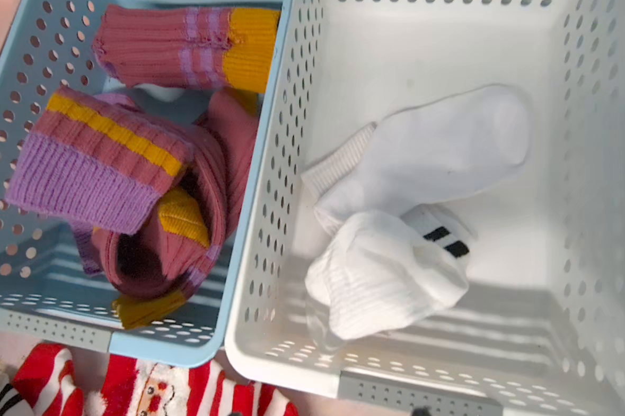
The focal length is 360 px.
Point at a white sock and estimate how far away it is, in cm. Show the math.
Pixel: (449, 147)
Opposite edges: (337, 180), (529, 127)
Span in pixels = sqrt((529 - 337)^2 + (180 - 127)^2) = 199 px
Real span ≈ 15.4 cm
Depth = focal length * real span / span in pixels = 360 * 15.4 / 199 = 27.9 cm
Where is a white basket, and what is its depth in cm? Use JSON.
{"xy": [534, 361], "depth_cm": 24.9}
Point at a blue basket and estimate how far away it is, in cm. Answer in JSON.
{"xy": [3, 277], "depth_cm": 27.5}
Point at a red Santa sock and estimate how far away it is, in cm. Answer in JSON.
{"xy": [159, 409], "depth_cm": 27.1}
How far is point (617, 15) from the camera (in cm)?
22.0
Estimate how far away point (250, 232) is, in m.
0.209
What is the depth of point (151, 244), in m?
0.264
